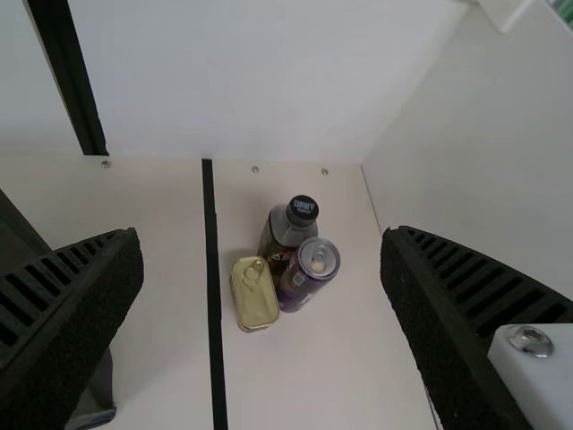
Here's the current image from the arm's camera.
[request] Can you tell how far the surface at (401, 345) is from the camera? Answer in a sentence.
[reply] The z-distance from the camera to the surface at (401, 345) is 22.2 inches.
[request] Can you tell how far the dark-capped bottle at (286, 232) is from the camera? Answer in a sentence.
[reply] The z-distance from the camera to the dark-capped bottle at (286, 232) is 18.2 inches.
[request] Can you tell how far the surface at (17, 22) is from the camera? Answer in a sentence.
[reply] The z-distance from the camera to the surface at (17, 22) is 15.5 inches.
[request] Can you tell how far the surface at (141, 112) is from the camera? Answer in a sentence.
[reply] The z-distance from the camera to the surface at (141, 112) is 20.9 inches.
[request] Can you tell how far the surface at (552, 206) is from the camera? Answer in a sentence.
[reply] The z-distance from the camera to the surface at (552, 206) is 14.0 inches.
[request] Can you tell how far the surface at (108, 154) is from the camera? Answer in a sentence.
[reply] The z-distance from the camera to the surface at (108, 154) is 23.6 inches.
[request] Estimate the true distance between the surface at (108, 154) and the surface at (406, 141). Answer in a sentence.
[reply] The direct distance between the surface at (108, 154) and the surface at (406, 141) works out to 19.9 inches.
